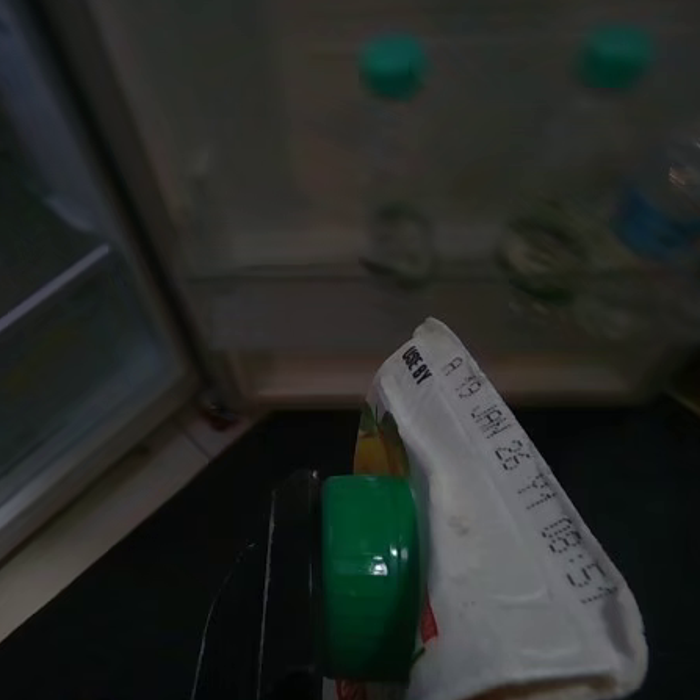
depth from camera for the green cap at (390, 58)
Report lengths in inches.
12
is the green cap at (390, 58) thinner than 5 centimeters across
Yes.
